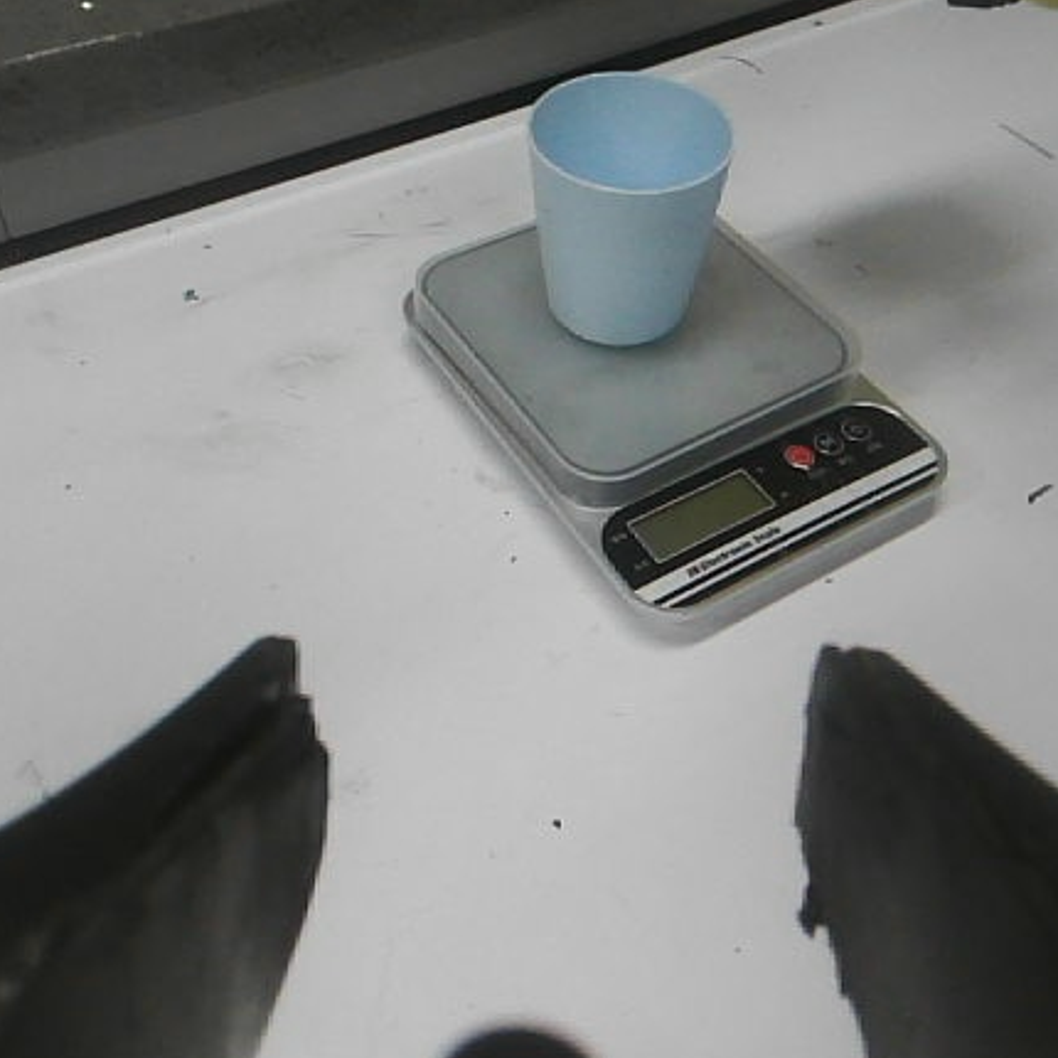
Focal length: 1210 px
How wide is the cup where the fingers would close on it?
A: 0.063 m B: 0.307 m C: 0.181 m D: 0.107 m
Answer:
A
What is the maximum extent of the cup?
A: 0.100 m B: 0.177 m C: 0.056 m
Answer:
A
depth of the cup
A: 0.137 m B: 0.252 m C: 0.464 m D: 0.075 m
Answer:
C
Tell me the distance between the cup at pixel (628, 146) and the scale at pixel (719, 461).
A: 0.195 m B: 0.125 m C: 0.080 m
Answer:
B
